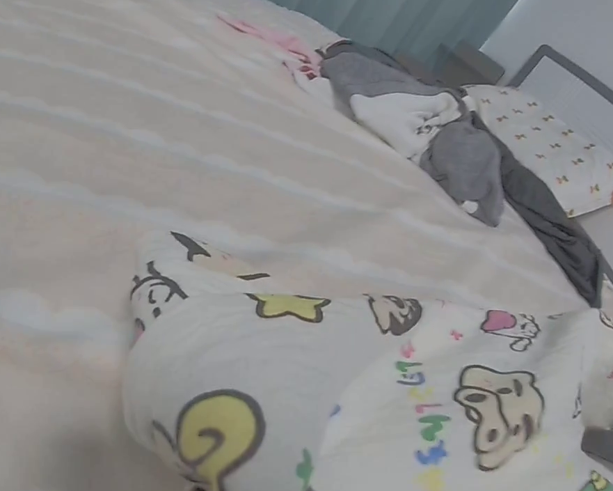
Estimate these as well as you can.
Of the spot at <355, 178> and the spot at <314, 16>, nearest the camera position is the spot at <355, 178>.
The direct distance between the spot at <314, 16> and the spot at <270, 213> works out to 147.1 cm.
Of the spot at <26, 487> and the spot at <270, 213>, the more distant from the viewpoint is the spot at <270, 213>.
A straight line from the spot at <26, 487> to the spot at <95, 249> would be 10.9 cm long.
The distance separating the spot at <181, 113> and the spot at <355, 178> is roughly 17.1 cm.
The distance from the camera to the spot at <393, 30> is 155.3 cm.
